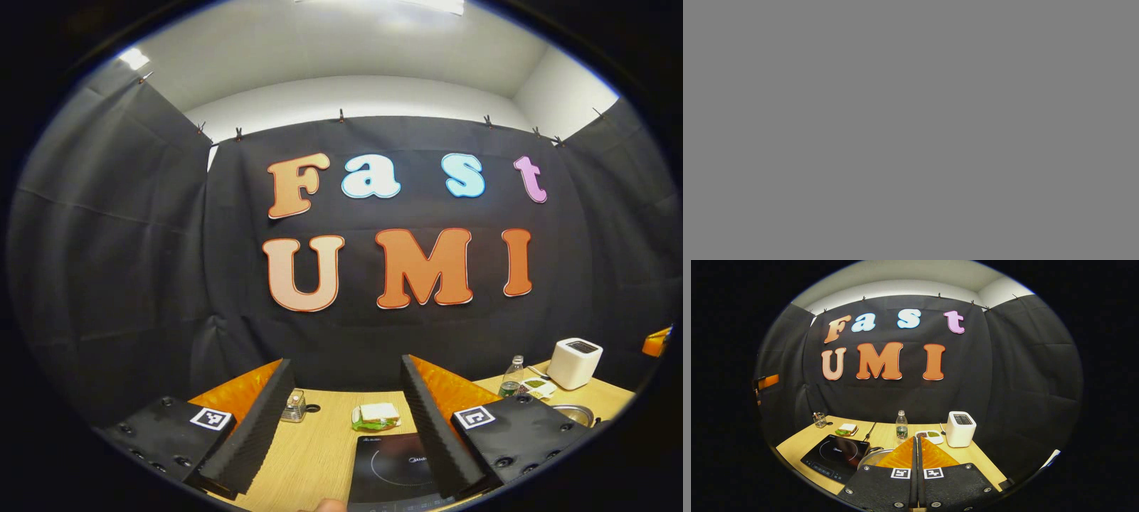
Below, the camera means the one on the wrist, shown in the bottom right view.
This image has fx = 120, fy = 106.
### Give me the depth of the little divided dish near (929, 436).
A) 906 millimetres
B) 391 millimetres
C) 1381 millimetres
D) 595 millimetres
D

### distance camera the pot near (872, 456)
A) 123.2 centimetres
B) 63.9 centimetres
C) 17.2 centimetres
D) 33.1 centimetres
D

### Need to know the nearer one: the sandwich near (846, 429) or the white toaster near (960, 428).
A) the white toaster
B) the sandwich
A

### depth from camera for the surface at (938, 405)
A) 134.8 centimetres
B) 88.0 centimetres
B

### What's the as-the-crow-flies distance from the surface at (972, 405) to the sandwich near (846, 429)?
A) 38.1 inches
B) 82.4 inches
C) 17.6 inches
A

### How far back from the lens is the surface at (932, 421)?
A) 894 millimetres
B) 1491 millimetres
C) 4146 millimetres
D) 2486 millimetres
A

